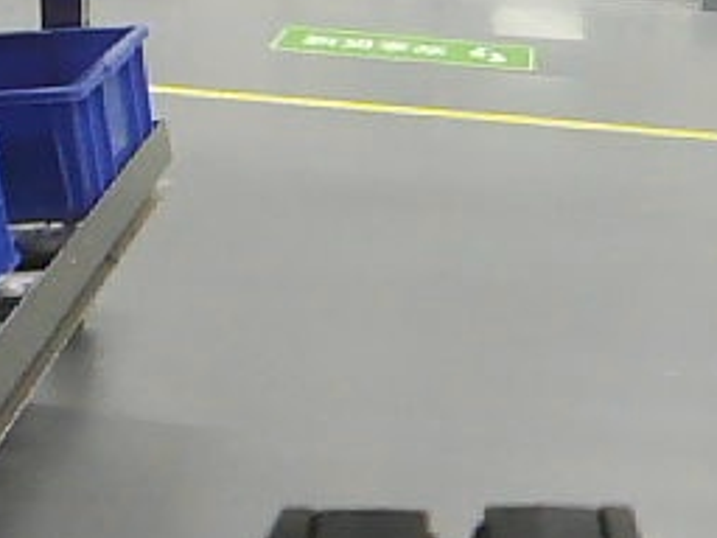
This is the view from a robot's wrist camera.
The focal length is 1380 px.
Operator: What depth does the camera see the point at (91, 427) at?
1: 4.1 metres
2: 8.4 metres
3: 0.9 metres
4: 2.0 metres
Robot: 4
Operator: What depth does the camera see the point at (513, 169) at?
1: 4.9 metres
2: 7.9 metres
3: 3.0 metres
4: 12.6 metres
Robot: 3
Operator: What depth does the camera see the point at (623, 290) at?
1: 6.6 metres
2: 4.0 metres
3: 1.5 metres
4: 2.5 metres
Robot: 4
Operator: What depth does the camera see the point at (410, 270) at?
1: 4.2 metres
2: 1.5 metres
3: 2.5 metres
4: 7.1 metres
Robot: 3
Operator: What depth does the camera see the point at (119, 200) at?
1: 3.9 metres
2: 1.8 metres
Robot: 2
